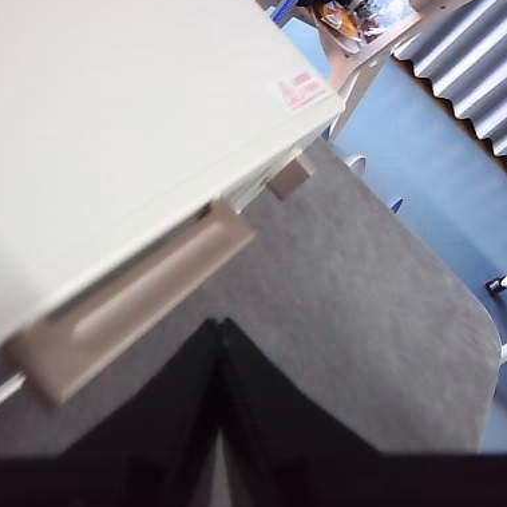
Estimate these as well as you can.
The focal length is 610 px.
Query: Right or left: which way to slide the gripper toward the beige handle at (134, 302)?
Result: left
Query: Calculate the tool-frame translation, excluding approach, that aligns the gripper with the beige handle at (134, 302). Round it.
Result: left 3 centimetres / down 4 centimetres
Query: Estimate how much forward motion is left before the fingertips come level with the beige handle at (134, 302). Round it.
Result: 10 centimetres
